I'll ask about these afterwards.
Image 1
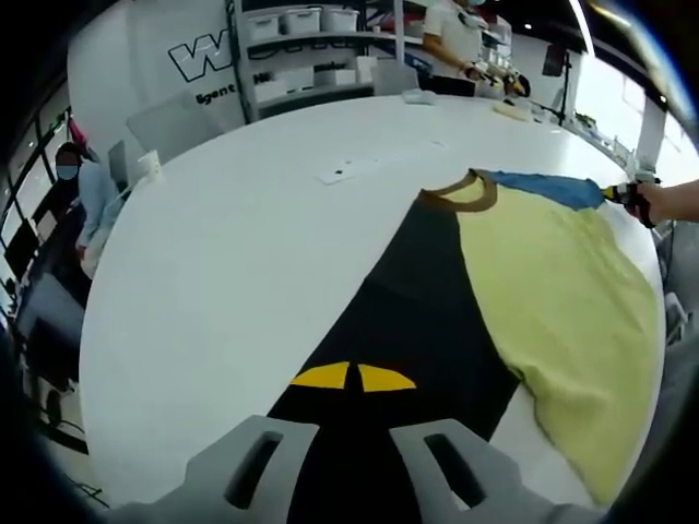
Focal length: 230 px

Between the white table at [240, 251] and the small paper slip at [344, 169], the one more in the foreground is the white table.
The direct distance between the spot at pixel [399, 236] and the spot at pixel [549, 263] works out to 17.1 cm.
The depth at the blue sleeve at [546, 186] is 29.6 cm.
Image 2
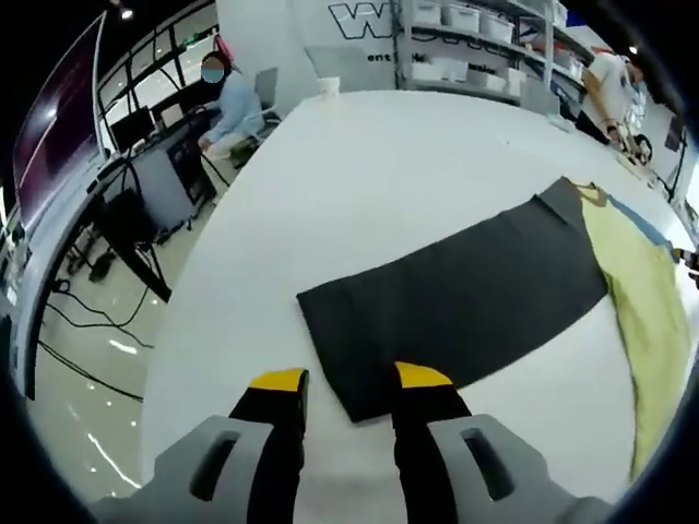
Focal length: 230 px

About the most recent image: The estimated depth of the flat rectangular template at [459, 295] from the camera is 15.0 cm.
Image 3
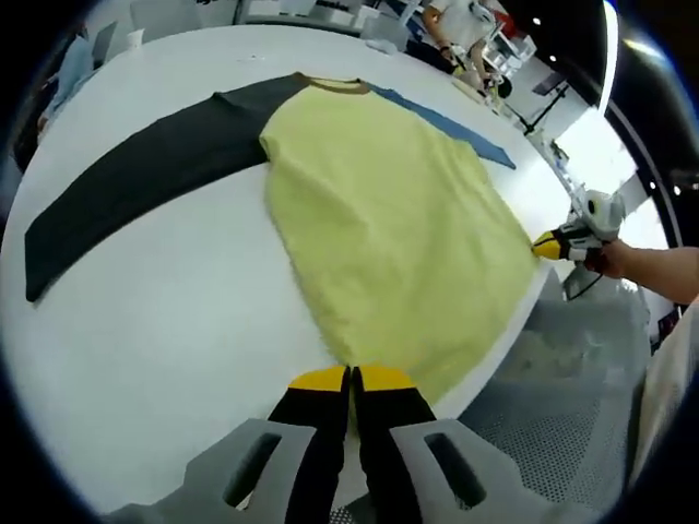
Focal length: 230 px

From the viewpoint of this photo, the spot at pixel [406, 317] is 15.2 cm away.
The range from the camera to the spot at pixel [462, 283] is 18.9 cm.
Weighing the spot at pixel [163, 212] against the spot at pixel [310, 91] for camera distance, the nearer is the spot at pixel [163, 212].
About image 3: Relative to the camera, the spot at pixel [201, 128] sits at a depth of 15.9 cm.
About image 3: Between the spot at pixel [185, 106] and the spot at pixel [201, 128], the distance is 7.0 cm.
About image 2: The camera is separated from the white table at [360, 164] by 28.6 cm.
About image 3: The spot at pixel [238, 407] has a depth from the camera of 9.4 cm.
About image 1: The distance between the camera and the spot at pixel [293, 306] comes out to 17.7 cm.
